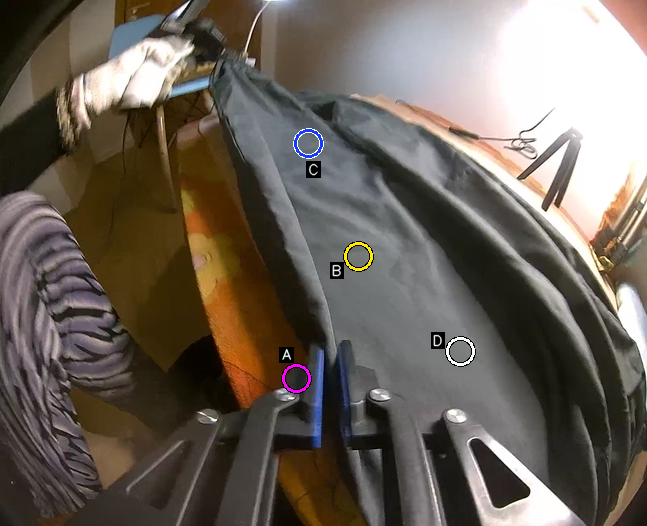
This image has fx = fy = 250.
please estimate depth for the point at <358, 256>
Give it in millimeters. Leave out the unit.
178

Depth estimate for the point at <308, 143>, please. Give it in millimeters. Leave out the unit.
289

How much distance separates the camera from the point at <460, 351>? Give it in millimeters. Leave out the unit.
142

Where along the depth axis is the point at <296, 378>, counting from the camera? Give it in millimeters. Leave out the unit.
91

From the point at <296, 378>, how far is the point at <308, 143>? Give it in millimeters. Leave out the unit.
290

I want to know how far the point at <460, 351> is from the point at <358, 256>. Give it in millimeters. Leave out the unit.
98

